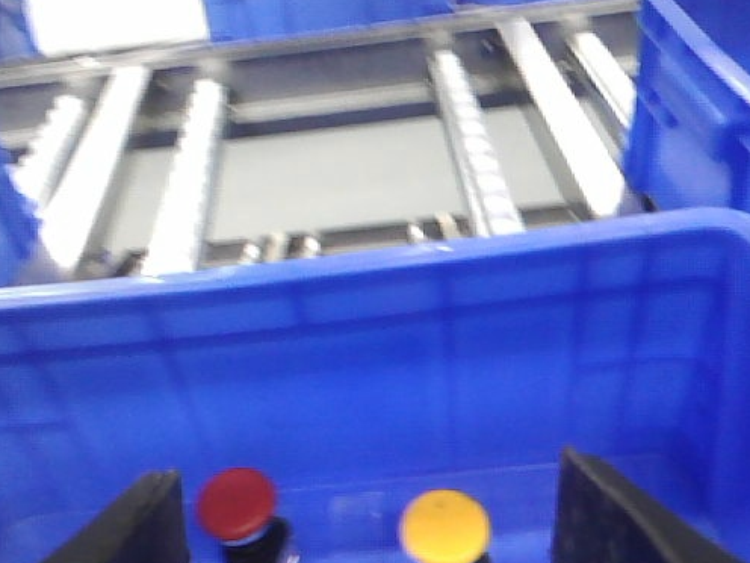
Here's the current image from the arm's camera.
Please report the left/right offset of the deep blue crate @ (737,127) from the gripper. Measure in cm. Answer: Right 22.2 cm.
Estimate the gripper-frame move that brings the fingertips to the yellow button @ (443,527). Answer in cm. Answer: Right 3.6 cm / down 13.4 cm / forward 18.0 cm.
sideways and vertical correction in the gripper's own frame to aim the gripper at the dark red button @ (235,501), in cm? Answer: Left 6.1 cm / down 13.8 cm.
